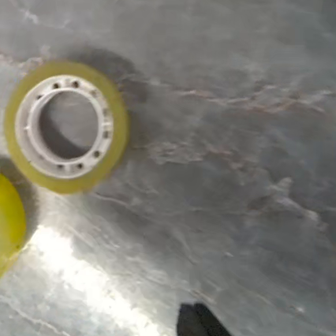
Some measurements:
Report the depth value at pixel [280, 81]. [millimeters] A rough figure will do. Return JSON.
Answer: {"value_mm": 153}
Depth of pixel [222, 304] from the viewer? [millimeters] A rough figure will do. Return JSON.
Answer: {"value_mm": 165}
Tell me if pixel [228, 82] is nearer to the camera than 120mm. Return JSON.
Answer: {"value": false}
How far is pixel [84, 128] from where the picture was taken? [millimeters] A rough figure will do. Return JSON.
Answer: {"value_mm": 152}
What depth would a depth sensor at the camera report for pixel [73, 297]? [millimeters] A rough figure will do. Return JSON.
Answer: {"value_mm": 162}
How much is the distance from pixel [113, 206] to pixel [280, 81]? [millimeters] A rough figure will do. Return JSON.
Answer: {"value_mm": 75}
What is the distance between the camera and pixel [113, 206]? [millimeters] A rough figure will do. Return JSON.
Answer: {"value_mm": 158}
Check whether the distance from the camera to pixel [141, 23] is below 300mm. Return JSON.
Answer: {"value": true}
